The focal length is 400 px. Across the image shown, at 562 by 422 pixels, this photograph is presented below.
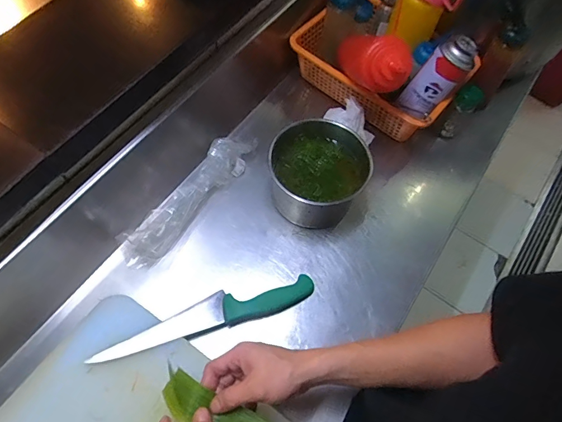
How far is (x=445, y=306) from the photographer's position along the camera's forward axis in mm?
1450

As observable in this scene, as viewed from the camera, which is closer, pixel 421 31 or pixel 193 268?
pixel 193 268

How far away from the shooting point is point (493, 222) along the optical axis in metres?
1.549

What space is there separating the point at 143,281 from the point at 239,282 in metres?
0.145

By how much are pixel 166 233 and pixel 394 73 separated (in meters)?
0.412

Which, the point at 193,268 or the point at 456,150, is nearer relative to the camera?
the point at 193,268

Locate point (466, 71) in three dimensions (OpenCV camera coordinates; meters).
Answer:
(0.290, -0.218, 0.627)

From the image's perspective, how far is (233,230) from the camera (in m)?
0.661

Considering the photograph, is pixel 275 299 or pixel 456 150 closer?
pixel 275 299

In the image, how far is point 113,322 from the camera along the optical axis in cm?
55.5

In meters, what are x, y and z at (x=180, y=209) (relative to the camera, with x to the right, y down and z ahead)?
(-0.162, -0.002, 0.640)

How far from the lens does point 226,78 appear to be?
0.860 meters

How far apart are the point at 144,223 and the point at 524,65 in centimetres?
74.6

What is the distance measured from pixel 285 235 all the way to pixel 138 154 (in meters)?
0.272

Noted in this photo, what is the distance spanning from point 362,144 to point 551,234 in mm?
1330

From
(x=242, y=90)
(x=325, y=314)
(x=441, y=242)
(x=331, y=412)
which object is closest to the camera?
(x=331, y=412)

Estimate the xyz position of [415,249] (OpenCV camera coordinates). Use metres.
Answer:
(0.225, 0.065, 0.670)

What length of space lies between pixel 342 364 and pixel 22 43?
103.7 cm

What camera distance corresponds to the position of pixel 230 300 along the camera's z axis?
0.575m

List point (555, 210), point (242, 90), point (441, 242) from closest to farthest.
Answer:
point (441, 242) < point (242, 90) < point (555, 210)

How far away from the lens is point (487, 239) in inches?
60.38

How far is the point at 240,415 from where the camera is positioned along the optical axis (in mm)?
436

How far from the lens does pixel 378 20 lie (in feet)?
2.420
